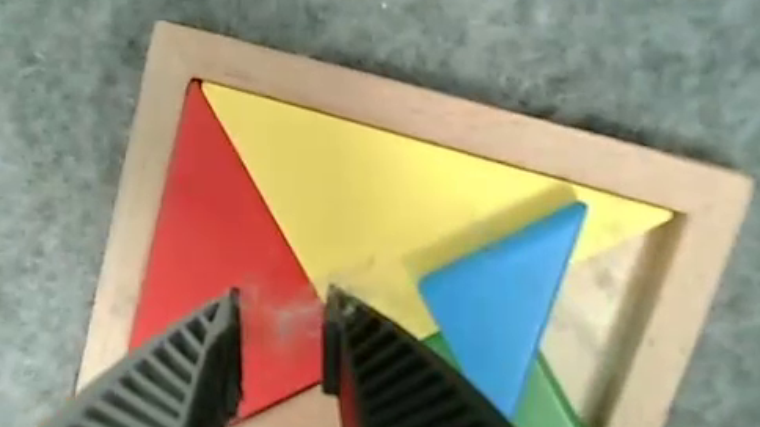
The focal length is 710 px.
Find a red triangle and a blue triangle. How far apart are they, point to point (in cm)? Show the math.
Red triangle: pixel (200, 234), depth ≈ 15.0 cm
Blue triangle: pixel (498, 299), depth ≈ 14.1 cm
Offset across the image ≈ 6.2 cm
Depth offset = 15.0 − 14.1 = 0.9 cm
Distance = √(offset across the image² + depth offset²) = √(6.2² + 0.9²) = 6.3 cm
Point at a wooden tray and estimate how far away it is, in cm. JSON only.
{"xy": [718, 245], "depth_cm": 13.4}
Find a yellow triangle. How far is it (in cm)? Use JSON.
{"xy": [365, 189], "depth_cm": 14.2}
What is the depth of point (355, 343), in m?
0.11
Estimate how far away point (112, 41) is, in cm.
14.4
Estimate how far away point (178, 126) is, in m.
0.15
